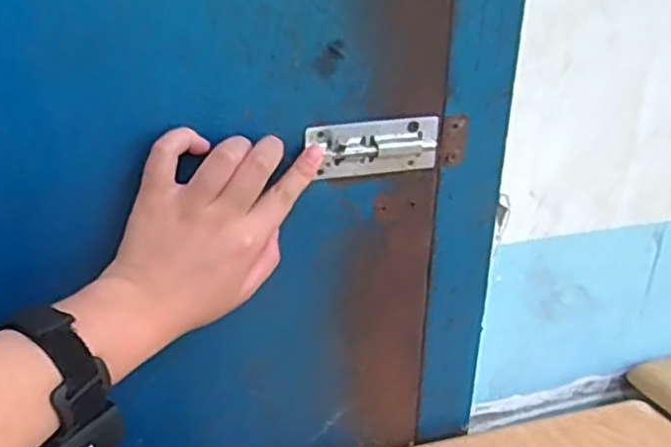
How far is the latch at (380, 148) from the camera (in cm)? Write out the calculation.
Endpoints: (304, 145), (438, 132)
Real span ≈ 8.6 cm
Apparent span = √((438 - 304)² + (145 - 132)²) = 135 px
Focal length ≈ 700 px
Distance from the camera = focal length · real span / apparent span = 700 · 8.6 / 135 = 44.6 cm
